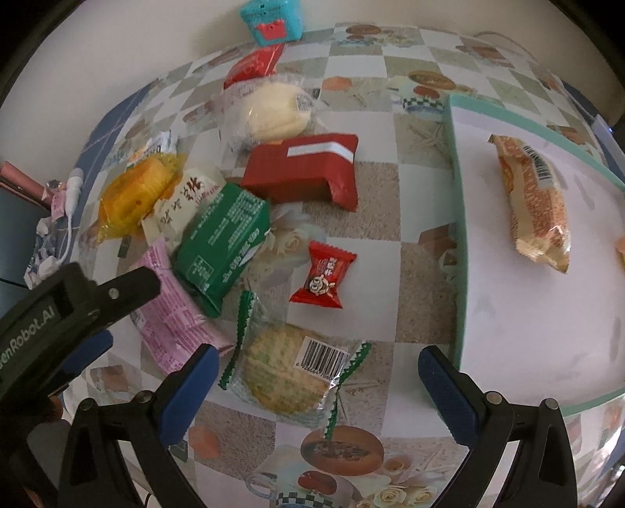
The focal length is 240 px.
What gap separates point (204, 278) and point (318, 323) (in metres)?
0.07

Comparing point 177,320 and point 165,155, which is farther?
point 165,155

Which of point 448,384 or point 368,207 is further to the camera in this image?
point 368,207

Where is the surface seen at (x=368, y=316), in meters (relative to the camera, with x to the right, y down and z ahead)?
(0.030, 0.024, 0.139)

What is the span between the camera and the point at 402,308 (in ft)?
0.45

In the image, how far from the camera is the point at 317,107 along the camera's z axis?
18.2 centimetres

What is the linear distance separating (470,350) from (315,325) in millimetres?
98

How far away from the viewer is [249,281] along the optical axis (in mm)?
157

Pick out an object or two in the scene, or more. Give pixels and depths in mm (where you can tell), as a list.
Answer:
- wrapped snack bar [535,203]
- red packet [254,65]
- small red candy [324,275]: 133 mm
- teal-rimmed white tray [508,319]: 118 mm
- teal toy box [271,19]

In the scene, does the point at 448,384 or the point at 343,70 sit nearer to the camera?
the point at 448,384

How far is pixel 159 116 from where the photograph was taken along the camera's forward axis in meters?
0.24

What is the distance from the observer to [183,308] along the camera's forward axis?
13.5 cm

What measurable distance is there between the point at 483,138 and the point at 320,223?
164 mm

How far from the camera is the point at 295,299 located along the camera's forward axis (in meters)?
0.13

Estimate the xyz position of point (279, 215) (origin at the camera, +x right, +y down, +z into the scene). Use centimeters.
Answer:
(-2.6, -4.2, 16.4)

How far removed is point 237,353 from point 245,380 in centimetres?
2.0

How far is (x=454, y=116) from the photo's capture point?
0.15 meters

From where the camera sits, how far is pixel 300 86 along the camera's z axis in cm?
15.1
